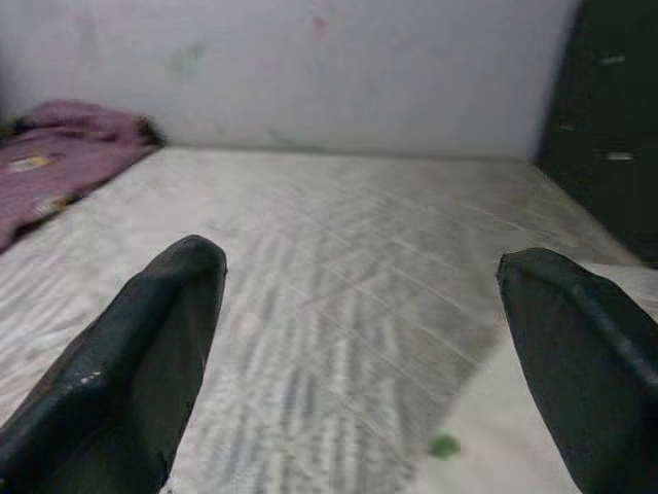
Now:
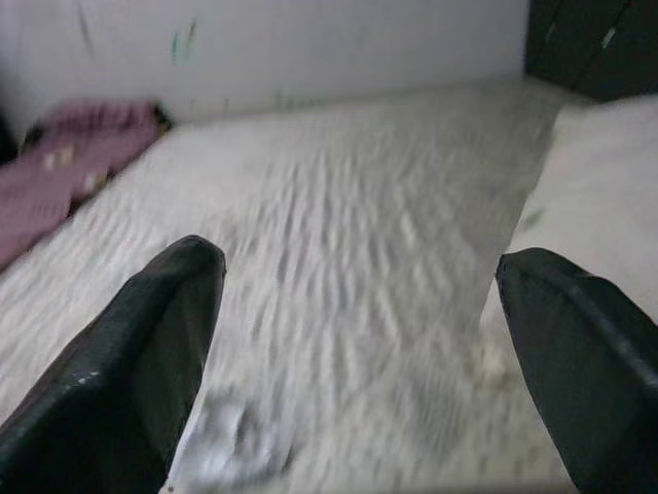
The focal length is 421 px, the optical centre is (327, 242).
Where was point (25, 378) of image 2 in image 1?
out of view
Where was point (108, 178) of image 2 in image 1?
[69, 202]
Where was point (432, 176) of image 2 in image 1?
[394, 289]
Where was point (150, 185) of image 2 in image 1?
[105, 223]
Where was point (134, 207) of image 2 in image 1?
[75, 251]
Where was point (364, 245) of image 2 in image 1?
[285, 380]
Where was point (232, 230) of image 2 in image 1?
hidden
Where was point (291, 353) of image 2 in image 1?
out of view
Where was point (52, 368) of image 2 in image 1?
on the gripper
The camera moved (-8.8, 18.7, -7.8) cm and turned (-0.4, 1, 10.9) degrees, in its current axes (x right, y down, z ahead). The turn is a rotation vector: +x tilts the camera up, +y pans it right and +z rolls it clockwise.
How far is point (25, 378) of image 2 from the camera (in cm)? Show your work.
Same point in image 1: out of view, so can't triangulate
Depth ~ 50.7 cm
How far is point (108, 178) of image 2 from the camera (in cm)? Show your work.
Same point in image 1: (69, 202)
Lens distortion: small
With the camera's turn undone = (69, 202) rotated by (0.4, -1, -10.9) degrees = (56, 249)
Parallax in y = 249 - 178 = 71 px
Pixels from centre = 249 - 242 = 7 px
Depth = (focal length * move down - pixels from centre * move ahead) / parallax = (421 * 18.7 - 7 * (-7.8)) / 71 = (7872.7 - (-54.6)) / 71 = 7927.3 / 71 = 111.7 cm
